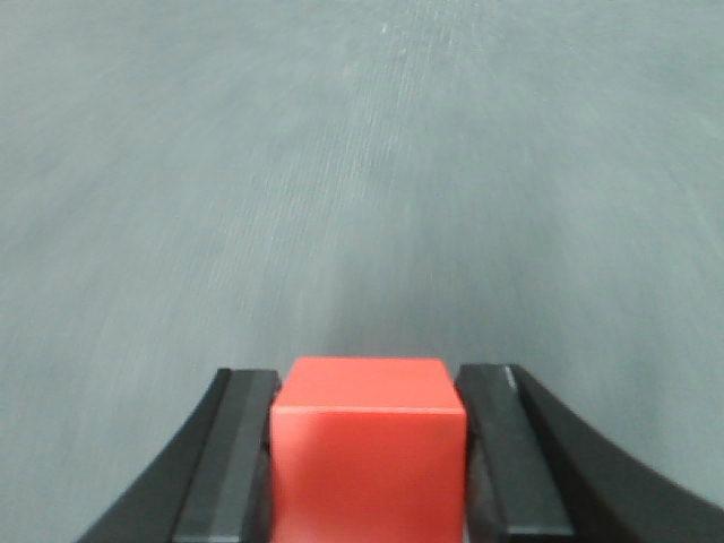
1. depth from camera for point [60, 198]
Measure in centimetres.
I'd estimate 27.4 centimetres.
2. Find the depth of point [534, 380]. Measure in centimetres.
The camera is 10.6 centimetres from point [534, 380].
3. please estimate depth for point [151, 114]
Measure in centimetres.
It's 29.0 centimetres away.
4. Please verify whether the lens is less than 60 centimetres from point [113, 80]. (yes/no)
Yes
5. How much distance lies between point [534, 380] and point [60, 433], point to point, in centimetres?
Looks like 21.2 centimetres.
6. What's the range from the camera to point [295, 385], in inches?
That's 4.2 inches.
